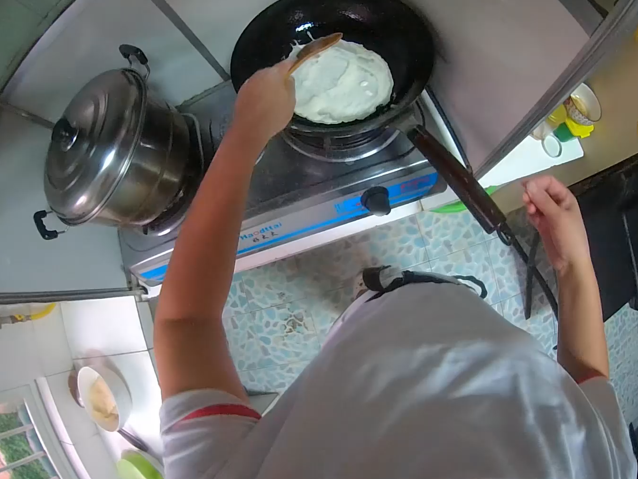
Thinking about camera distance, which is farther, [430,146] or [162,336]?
[430,146]

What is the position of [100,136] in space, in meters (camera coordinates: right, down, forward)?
(-0.307, -0.148, 0.311)

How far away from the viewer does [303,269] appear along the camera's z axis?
1.361 meters

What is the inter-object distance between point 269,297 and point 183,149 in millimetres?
1009

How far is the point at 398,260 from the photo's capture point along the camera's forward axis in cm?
129.6

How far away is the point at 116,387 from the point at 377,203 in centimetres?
78.8

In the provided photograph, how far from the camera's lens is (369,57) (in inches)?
17.63

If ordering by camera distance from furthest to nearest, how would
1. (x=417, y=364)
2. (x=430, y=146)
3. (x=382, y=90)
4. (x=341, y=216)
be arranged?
(x=341, y=216) → (x=382, y=90) → (x=430, y=146) → (x=417, y=364)

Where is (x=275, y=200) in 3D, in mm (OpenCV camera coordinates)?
(-78, -71, 523)

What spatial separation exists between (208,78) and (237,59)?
0.272 m

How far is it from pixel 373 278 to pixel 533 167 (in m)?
0.461

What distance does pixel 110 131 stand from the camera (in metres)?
0.313

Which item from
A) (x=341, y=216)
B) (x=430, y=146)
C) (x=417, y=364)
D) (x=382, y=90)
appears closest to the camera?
(x=417, y=364)

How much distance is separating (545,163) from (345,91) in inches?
18.99

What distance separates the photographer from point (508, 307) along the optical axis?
45.38 inches

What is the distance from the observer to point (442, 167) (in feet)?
1.073

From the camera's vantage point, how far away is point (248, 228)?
1.781ft

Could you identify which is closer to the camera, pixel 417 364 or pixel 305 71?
pixel 417 364

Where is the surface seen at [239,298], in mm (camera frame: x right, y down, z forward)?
(-386, 290, 1379)

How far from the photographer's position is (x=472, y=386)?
19.1 cm

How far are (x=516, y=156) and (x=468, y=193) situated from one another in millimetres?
371

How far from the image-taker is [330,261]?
1337 millimetres

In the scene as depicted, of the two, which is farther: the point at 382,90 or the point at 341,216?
the point at 341,216
